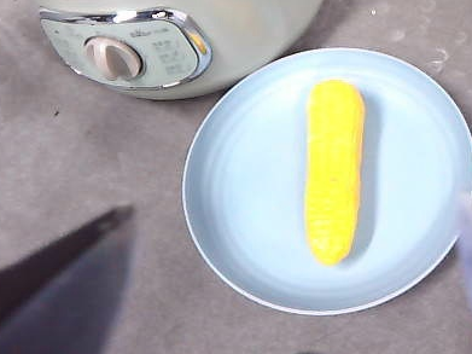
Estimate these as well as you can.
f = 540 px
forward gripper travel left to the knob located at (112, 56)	24.5 centimeters.
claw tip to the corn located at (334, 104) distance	24.5 centimeters.
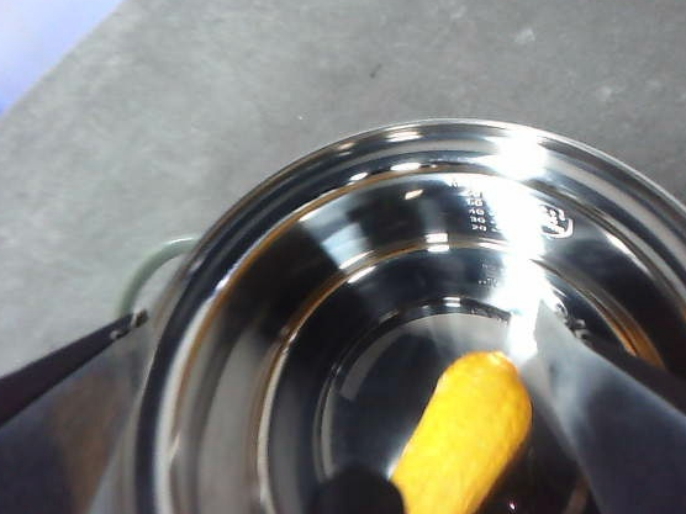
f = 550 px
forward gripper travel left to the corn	6.6 centimeters.
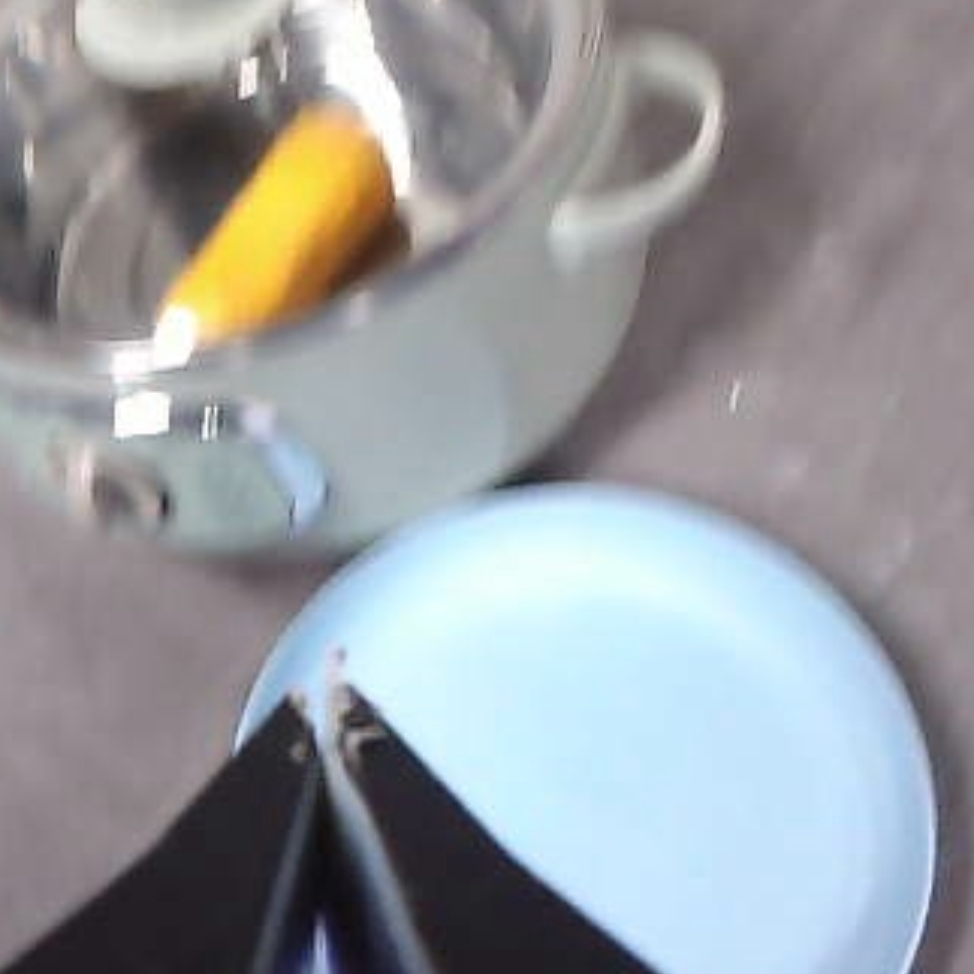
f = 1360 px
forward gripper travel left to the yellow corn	34.0 centimeters.
